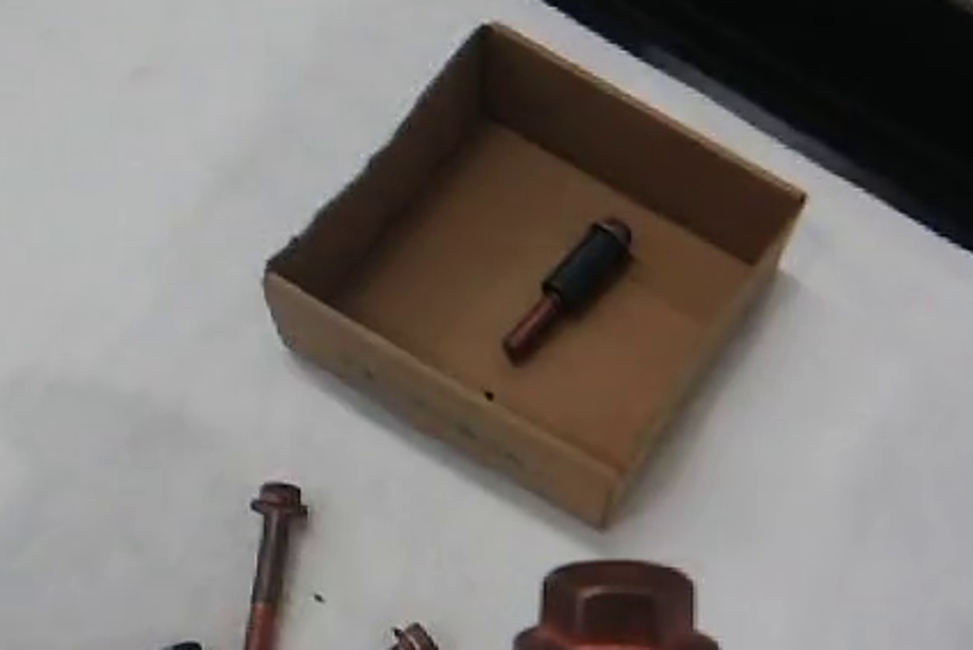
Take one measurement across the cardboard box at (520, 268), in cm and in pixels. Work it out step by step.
Physical size ≈ 15.2 cm
Edge pixels: (422, 427), (627, 97)
Size in pixels = √((627 - 422)² + (427 - 97)²) = 388 px
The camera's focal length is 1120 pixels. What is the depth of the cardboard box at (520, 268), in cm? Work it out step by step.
Depth = focal length × physical size / size in pixels = 1120 × 15.2 / 388 = 43.9 cm
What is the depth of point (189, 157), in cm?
46.8
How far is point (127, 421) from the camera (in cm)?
42.7
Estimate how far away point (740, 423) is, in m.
0.45
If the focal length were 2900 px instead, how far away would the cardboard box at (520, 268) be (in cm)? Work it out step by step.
Depth = focal length × physical size / size in pixels = 2900 × 15.2 / 388 = 113.6 cm
